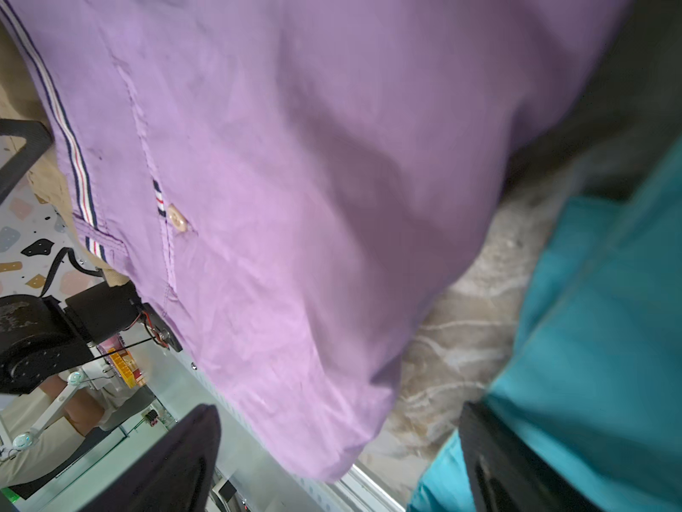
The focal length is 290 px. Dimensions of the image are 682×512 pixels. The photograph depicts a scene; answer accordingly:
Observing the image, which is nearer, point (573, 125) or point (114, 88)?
point (573, 125)

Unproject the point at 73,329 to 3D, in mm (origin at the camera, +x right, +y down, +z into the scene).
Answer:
(-301, 77, 324)

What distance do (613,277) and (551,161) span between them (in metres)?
0.033

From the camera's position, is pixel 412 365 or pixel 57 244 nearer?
pixel 412 365

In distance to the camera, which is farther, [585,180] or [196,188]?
[196,188]

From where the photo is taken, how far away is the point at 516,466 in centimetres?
6.8

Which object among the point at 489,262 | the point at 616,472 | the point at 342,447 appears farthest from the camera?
the point at 342,447

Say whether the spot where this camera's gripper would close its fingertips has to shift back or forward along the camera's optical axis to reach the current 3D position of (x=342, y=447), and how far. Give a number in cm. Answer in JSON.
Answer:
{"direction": "forward", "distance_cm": 2.3}

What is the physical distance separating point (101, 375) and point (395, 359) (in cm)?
150.2

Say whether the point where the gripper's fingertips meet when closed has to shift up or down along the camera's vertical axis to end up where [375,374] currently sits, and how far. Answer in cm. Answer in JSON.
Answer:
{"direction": "up", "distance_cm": 1.9}

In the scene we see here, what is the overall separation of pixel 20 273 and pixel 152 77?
0.676 metres

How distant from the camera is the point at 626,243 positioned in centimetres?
4.6

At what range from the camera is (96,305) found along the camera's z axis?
0.341 meters

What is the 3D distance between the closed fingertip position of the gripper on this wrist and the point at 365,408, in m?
0.008

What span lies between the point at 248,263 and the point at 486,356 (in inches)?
3.89

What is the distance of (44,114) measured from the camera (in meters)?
0.211

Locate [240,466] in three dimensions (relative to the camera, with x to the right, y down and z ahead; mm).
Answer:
(-167, 326, 479)

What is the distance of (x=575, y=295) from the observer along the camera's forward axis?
5.4cm

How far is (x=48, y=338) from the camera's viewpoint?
0.988 feet

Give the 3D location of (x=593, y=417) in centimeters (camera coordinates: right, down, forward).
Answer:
(5.5, 3.3, 6.2)

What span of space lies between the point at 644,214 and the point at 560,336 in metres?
0.028

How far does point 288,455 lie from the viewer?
0.146 meters

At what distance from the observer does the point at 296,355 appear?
0.123 m

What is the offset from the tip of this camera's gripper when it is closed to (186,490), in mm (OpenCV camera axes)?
(-44, 10, -16)

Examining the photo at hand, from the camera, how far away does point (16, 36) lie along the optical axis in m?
0.157

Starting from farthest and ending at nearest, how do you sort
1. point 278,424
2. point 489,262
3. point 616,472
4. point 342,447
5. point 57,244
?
point 57,244, point 278,424, point 342,447, point 489,262, point 616,472

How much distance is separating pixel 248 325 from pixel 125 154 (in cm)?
11.4
